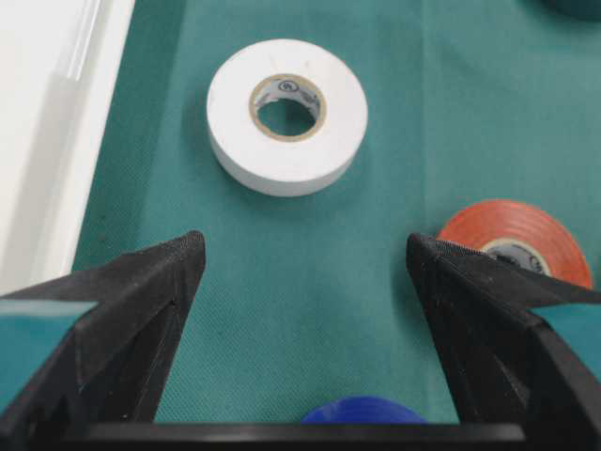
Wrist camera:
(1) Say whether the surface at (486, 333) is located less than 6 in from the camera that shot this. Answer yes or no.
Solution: Yes
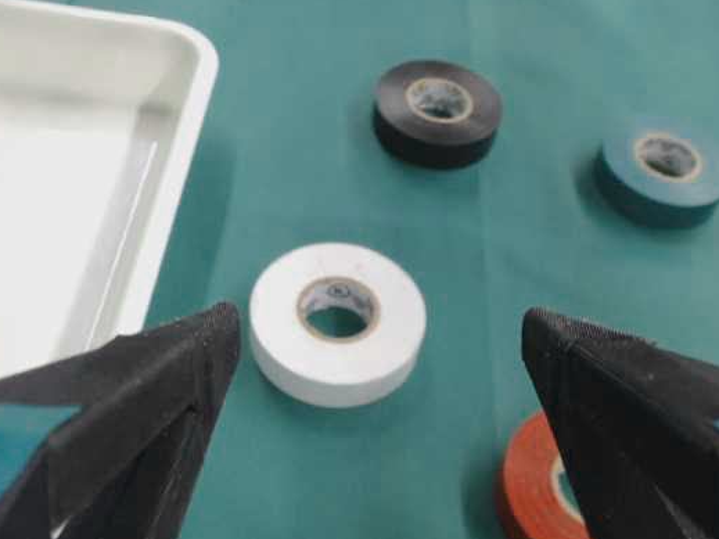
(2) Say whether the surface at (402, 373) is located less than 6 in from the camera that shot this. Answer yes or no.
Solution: No
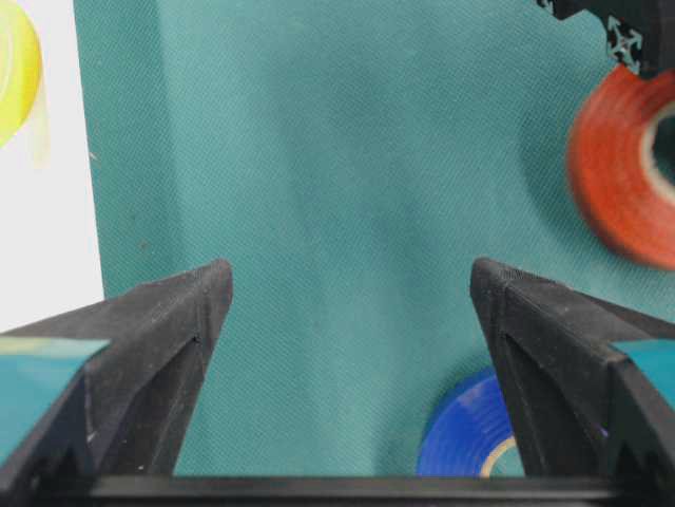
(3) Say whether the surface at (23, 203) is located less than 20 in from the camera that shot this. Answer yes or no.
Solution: Yes
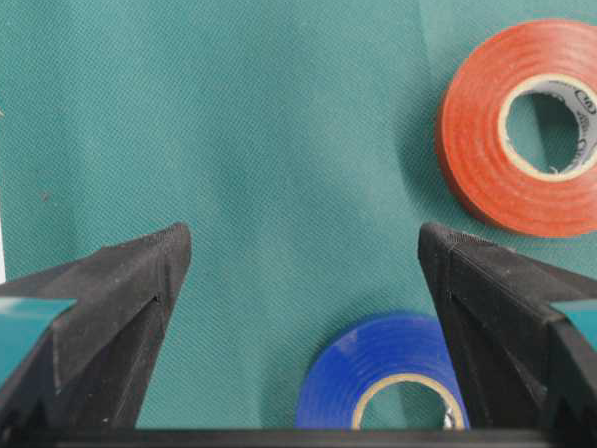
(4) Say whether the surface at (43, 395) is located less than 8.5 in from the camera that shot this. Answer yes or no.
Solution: Yes
